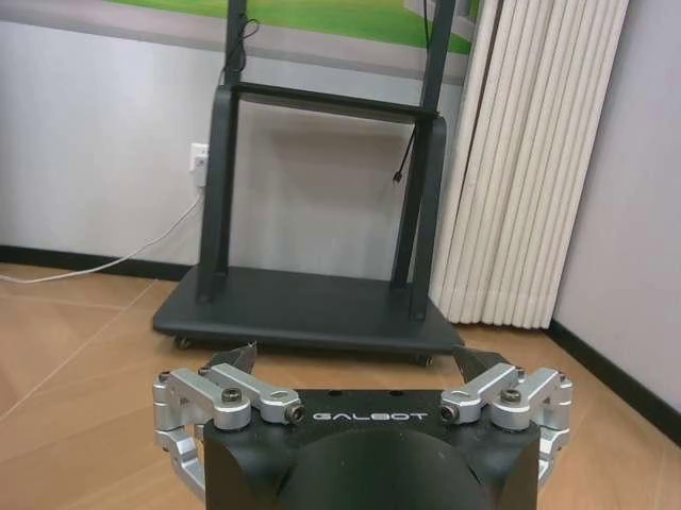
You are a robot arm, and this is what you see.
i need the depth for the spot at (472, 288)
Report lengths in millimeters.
~1210 millimeters
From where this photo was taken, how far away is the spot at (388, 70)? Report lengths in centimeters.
~119.4 centimeters
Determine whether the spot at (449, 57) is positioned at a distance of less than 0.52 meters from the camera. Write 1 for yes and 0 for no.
0
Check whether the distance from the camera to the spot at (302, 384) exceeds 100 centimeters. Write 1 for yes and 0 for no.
0
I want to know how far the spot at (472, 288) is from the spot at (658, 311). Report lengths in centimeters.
~43.2 centimeters
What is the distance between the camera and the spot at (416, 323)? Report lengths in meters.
~1.030 meters
